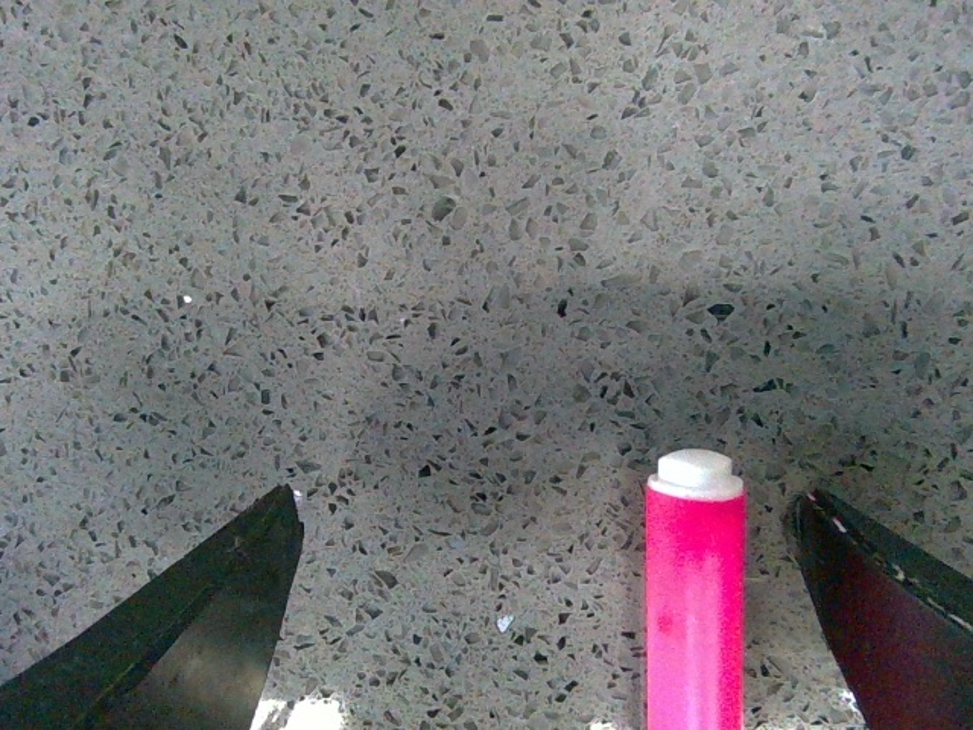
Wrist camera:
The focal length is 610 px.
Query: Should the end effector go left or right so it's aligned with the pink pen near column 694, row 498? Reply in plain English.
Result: The pink pen near column 694, row 498 lies to the gripper's right.
